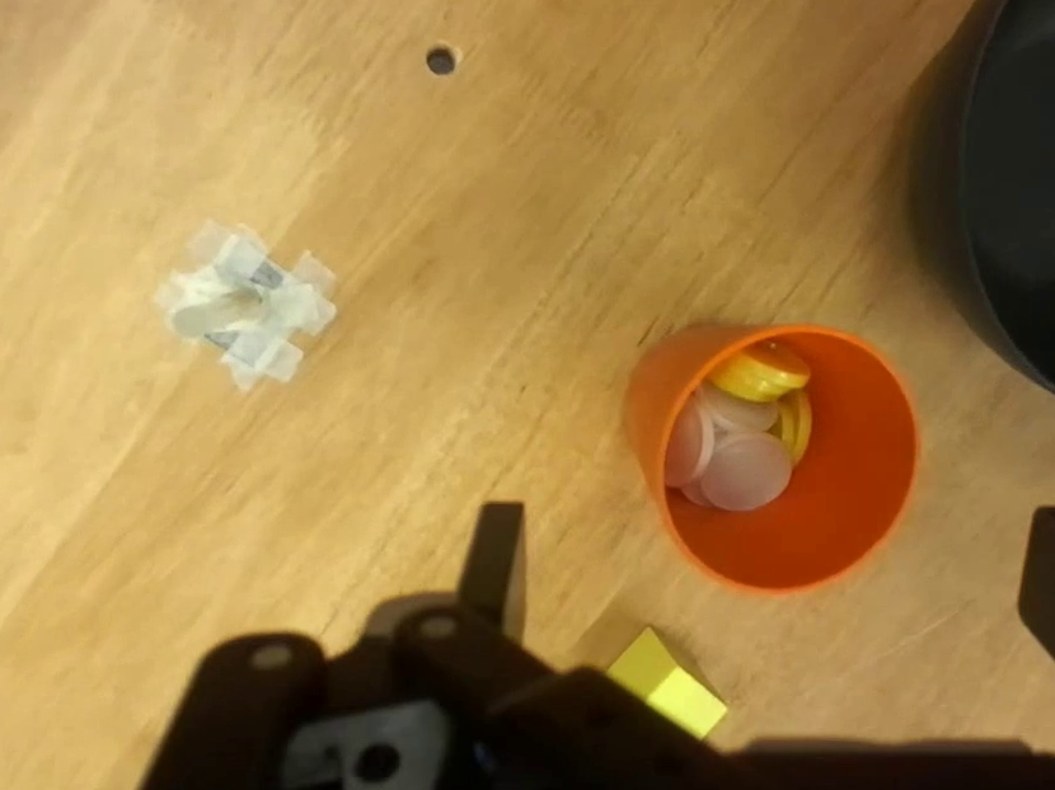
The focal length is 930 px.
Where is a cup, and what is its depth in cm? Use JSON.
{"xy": [781, 546], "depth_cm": 28.5}
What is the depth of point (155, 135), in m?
0.284
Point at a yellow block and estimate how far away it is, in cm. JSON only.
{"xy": [646, 671], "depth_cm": 34.1}
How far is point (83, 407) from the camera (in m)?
0.298
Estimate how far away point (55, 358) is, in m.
0.293
